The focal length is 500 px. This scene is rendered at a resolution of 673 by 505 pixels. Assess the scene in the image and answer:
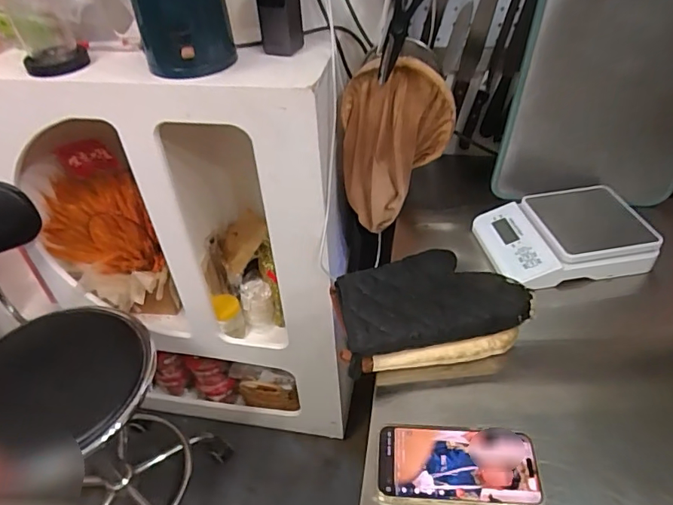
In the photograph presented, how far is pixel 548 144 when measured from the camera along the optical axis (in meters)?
0.780

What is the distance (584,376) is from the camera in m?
1.120

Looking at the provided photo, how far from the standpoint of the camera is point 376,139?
32.91 inches

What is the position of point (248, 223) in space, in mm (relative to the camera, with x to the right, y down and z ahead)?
(-209, -69, 1180)

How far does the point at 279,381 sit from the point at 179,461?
313mm

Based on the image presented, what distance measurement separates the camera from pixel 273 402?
1.368 meters

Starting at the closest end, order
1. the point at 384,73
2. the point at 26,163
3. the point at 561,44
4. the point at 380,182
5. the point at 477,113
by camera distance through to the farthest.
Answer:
the point at 561,44 → the point at 384,73 → the point at 380,182 → the point at 477,113 → the point at 26,163

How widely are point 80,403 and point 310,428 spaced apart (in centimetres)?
66.0

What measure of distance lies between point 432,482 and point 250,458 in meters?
1.019

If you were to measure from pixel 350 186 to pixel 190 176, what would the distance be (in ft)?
1.314

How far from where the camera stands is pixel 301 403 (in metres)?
1.324

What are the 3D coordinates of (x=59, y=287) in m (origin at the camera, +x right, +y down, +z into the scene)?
(-0.638, 0.081, 1.146)

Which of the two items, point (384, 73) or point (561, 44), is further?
point (384, 73)

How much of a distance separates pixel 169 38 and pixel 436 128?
16.94 inches

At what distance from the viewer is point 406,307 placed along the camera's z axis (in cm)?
60.5

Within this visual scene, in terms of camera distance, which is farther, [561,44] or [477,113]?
[477,113]

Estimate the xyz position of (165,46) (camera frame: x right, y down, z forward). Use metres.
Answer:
(-0.256, -0.309, 0.745)

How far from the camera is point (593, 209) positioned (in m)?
0.792

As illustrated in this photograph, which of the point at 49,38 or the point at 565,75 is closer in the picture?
the point at 565,75

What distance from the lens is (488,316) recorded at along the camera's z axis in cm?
58.2

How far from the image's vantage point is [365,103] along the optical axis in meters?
0.819

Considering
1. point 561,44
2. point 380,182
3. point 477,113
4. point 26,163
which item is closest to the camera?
point 561,44

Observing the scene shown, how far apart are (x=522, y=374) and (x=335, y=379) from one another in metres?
0.426
